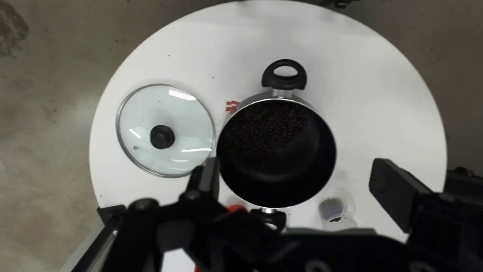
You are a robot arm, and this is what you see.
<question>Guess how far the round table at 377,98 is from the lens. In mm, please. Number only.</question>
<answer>619</answer>
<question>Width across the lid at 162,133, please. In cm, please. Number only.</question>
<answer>24.4</answer>
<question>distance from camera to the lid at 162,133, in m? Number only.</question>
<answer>0.629</answer>
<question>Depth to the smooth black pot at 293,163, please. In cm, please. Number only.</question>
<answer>66.1</answer>
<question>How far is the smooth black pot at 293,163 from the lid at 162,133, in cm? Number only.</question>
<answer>31.1</answer>
